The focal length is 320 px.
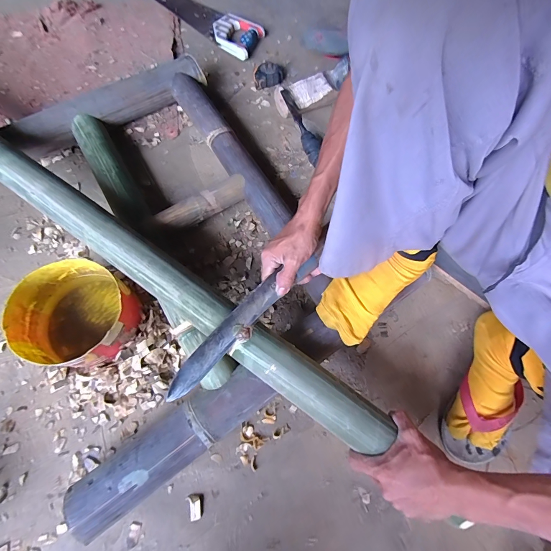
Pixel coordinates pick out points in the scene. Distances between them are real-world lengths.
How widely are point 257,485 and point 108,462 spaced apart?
0.204 m

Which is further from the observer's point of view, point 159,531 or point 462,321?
point 462,321

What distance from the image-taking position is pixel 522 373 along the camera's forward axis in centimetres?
43.1

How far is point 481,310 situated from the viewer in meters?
0.562

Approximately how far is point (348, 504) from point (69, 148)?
81.8cm

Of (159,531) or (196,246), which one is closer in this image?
(159,531)

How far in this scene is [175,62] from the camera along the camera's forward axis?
0.642 metres

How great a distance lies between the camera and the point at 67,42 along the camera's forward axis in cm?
76.4

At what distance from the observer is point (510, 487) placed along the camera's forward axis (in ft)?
0.971

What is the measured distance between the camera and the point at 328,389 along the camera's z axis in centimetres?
41.4

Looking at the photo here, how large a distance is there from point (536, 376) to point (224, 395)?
42.2cm

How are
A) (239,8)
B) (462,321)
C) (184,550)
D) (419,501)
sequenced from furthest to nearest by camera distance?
(239,8)
(462,321)
(184,550)
(419,501)

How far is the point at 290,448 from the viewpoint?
1.623 ft

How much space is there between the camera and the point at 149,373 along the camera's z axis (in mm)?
521

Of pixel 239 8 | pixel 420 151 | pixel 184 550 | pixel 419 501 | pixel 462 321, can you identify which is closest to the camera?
pixel 420 151

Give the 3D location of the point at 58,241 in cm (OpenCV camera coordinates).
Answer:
(-39.9, -6.6, 60.4)

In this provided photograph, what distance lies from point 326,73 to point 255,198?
36.0cm

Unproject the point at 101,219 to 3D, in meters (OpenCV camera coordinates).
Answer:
(-0.255, -0.084, 0.476)

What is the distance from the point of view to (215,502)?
0.470 m

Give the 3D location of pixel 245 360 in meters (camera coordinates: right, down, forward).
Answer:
(-0.039, 0.112, 0.431)

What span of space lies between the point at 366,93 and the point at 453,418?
503 mm

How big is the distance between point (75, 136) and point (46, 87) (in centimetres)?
21.8
